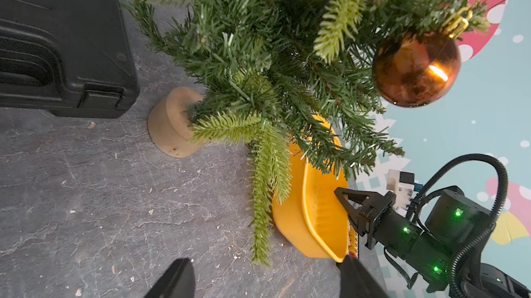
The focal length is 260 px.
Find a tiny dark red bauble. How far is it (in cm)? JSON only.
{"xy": [416, 67], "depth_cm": 14.9}
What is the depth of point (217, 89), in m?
0.19
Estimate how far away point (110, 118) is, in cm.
29.3
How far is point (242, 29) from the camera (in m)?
0.18
